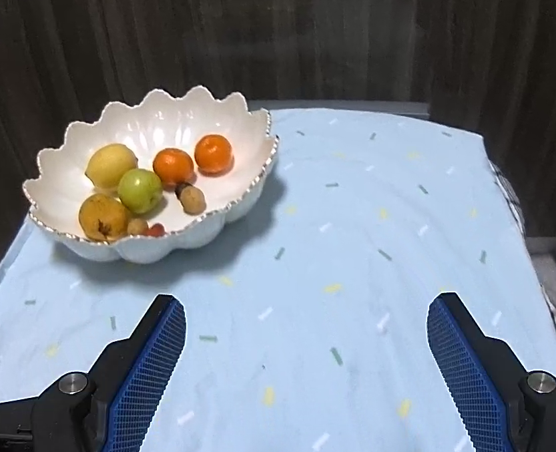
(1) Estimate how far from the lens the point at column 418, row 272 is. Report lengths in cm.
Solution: about 34.7 cm
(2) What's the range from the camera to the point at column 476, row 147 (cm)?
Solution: about 46.1 cm
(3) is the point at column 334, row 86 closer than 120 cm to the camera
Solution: yes
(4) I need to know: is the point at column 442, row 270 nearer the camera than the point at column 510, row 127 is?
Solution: yes
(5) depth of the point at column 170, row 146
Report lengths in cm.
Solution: about 51.3 cm
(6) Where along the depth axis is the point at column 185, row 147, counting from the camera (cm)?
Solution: about 51.1 cm
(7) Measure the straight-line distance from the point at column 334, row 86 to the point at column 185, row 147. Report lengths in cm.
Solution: about 30.7 cm
